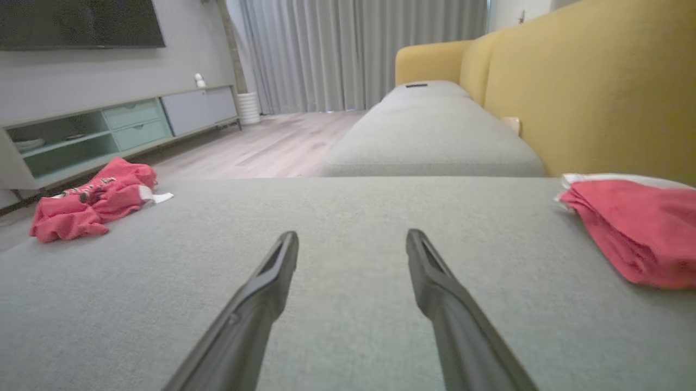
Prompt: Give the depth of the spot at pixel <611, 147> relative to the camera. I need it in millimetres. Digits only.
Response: 479

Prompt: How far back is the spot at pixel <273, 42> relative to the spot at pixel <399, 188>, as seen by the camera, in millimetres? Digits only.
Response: 3236

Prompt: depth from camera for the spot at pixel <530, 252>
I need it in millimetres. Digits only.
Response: 251

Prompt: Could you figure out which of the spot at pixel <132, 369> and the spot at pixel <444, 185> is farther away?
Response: spot at pixel <444, 185>

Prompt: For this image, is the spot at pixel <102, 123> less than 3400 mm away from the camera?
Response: yes

